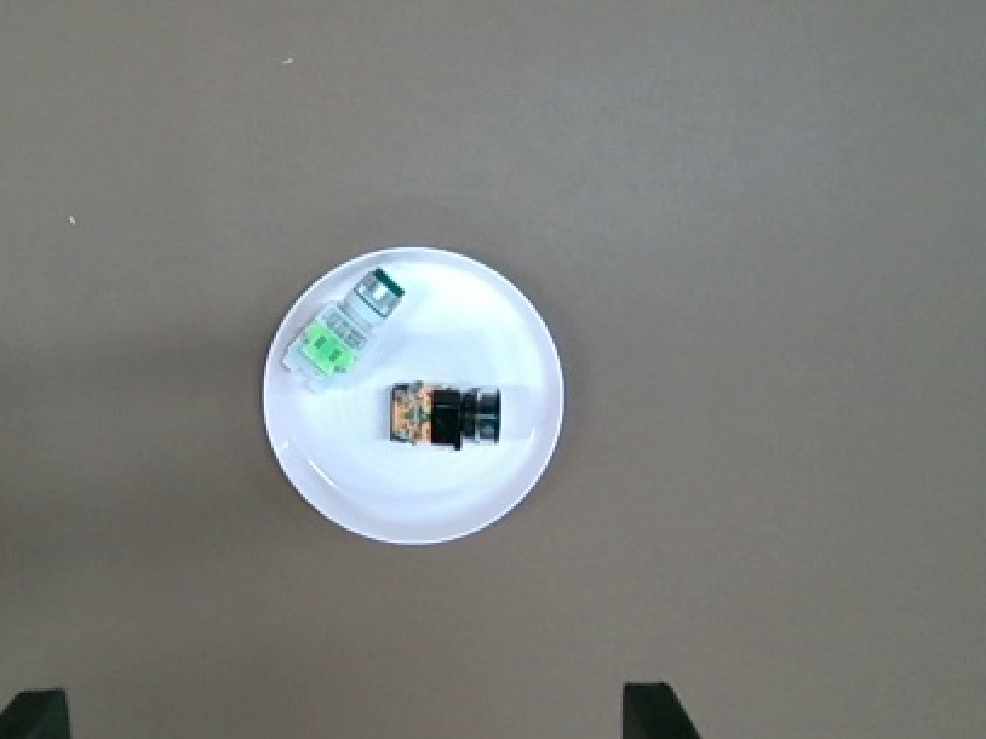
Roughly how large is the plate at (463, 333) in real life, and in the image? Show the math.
Actual span: about 18.5 cm
Edge pixels: (265, 396), (563, 396)
Span in the image = 563 - 265 = 298 px
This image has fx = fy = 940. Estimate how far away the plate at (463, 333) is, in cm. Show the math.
Depth = focal length * actual span / span in the image = 940 * 18.5 / 298 = 58.4 cm
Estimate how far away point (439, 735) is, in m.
0.62
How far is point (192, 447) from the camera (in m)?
0.60
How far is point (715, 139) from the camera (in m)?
0.57
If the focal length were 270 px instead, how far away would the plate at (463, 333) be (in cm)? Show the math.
Depth = focal length * actual span / span in the image = 270 * 18.5 / 298 = 16.8 cm
